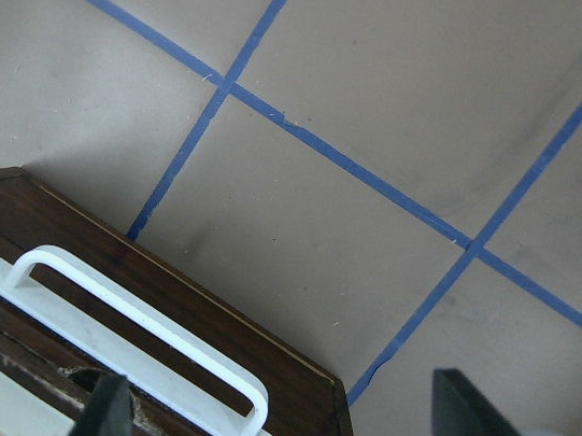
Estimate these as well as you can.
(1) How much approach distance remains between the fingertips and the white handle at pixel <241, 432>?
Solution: 0.118m
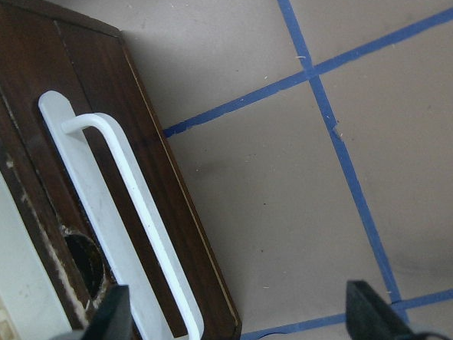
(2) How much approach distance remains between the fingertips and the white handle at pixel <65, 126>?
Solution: 0.062m
